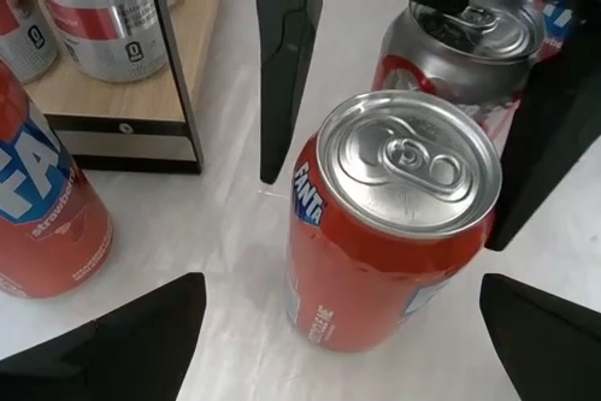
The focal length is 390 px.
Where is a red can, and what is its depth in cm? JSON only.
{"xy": [399, 170], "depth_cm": 11.0}
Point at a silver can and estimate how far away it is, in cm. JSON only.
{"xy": [460, 58], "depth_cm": 14.4}
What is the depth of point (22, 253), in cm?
16.0
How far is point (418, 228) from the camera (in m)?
0.10
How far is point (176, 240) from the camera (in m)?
0.23
